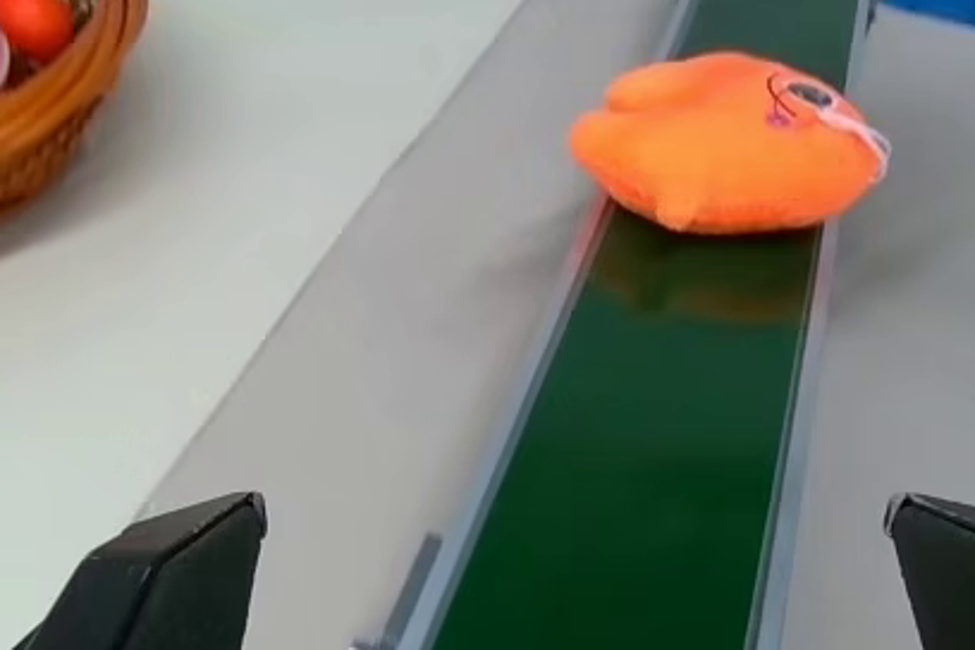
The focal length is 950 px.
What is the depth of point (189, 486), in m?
0.332
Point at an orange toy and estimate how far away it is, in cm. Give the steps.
Location: (715, 142)
Edges: (572, 143), (887, 143)
Size in the image = 887 - 572 = 315 px
Physical size ≈ 11.1 cm
Distance = focal length × physical size / size in the image = 950 × 11.1 / 315 = 33.5 cm
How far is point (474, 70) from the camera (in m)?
0.513
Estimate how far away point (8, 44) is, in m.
0.416
